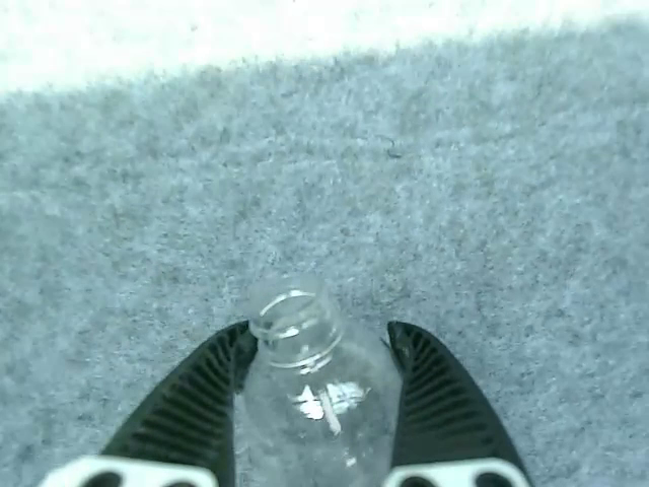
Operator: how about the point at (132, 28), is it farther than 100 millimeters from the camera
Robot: yes
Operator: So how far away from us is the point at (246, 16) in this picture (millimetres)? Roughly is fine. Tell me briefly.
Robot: Looks like 132 millimeters.
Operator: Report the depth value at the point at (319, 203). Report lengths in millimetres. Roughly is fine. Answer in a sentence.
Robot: I'd estimate 149 millimeters.
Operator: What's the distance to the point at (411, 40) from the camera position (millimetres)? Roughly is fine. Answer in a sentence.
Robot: I'd estimate 136 millimeters.
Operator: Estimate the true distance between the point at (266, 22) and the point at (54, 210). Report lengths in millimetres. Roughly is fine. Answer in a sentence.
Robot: They're about 88 millimeters apart.
